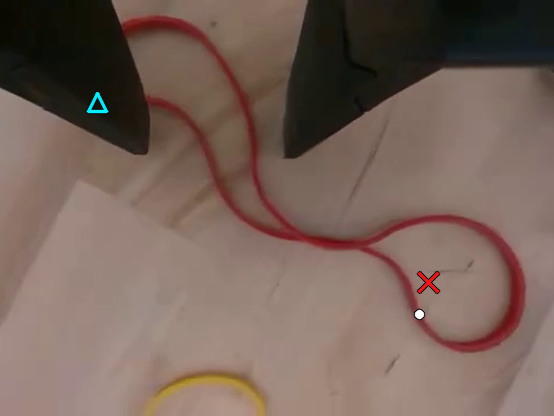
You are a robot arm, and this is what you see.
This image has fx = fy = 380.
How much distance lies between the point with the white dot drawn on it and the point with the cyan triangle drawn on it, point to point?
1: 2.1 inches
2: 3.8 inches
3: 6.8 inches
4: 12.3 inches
2

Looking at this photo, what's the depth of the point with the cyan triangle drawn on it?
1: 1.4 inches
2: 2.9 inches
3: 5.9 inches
2

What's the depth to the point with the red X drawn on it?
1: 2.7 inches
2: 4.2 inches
2

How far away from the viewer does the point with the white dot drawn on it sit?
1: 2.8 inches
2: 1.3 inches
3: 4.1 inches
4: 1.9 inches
3

